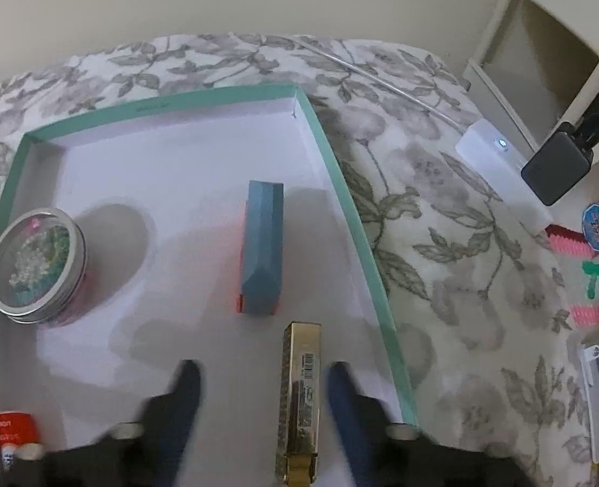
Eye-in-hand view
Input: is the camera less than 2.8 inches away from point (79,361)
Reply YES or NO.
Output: NO
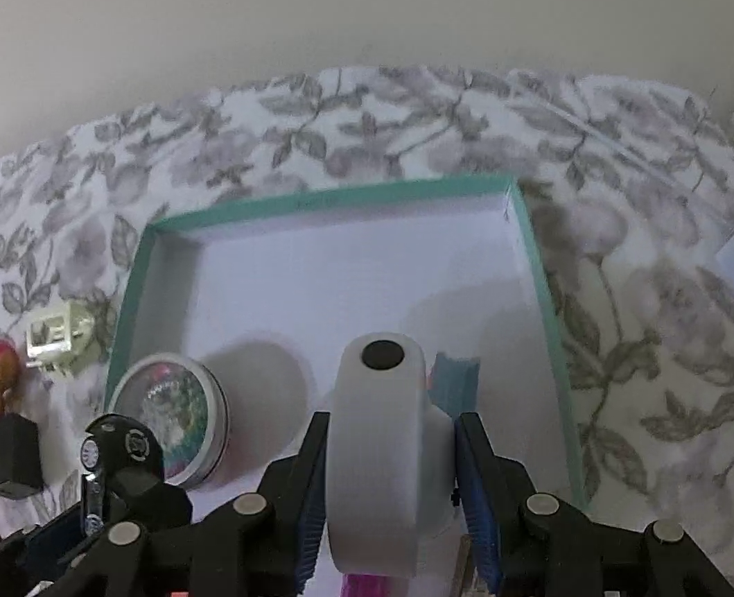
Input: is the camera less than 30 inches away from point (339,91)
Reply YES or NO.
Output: YES
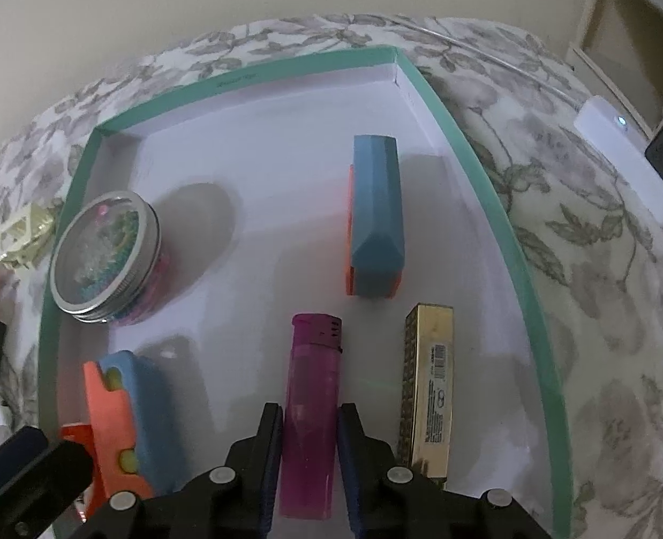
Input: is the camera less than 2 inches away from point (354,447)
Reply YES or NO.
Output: NO
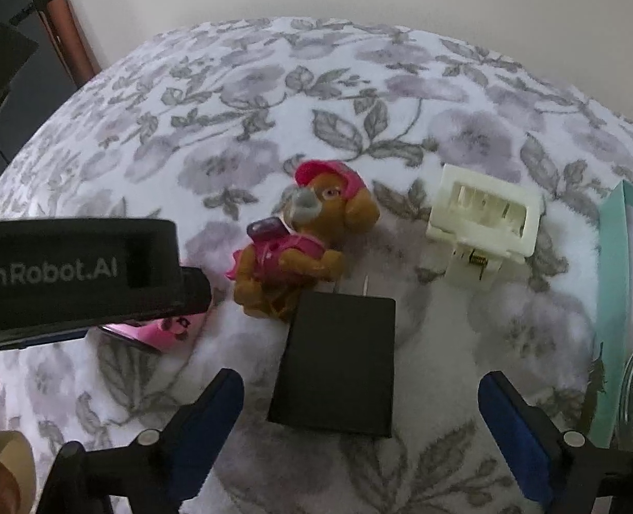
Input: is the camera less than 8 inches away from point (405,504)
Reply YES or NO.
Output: YES
